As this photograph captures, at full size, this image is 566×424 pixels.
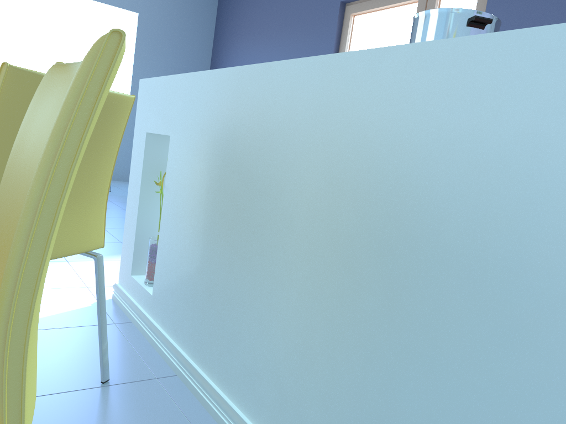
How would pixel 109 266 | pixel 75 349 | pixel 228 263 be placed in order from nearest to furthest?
pixel 228 263 → pixel 75 349 → pixel 109 266

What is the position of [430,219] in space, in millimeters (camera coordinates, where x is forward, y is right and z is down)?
(665, 200, 10)

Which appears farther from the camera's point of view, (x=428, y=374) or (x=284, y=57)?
(x=284, y=57)

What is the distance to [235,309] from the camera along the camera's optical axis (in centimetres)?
108

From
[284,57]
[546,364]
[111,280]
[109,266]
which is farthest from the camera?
[284,57]

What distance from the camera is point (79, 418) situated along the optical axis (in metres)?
1.04

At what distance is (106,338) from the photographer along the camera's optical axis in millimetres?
1204

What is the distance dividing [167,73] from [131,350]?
5164 millimetres

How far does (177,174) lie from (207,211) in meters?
0.23

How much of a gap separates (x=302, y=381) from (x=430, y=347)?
11.9 inches

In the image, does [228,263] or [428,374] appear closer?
[428,374]

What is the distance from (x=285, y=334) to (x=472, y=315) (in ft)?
1.34

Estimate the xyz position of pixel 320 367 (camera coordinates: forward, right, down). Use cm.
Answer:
(84, 6, 27)

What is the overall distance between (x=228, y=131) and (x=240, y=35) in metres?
4.91

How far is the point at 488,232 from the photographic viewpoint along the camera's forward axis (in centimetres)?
59

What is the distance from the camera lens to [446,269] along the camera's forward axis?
640 millimetres

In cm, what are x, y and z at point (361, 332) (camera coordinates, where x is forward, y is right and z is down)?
(76, 12, 19)

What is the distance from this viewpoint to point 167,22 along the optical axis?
591 cm

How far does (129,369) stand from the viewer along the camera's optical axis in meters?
1.29

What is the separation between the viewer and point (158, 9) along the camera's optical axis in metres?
5.82

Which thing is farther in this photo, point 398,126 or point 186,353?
point 186,353

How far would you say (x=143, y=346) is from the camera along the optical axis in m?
1.44

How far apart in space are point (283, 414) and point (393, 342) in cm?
33
